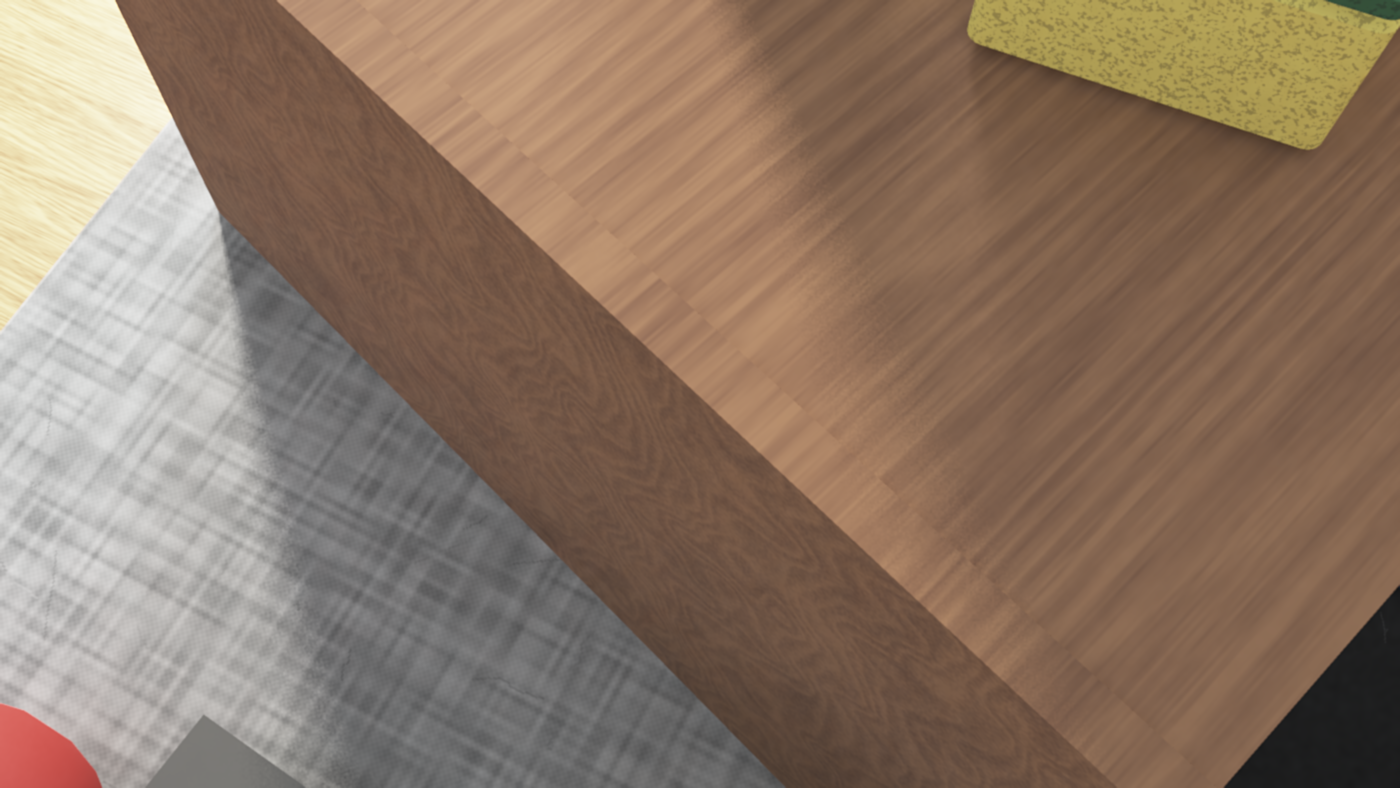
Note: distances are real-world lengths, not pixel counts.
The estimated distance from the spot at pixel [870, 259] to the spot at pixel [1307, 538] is 77 millimeters.
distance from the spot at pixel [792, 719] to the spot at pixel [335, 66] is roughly 161 millimeters
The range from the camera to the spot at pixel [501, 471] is 389 millimeters.
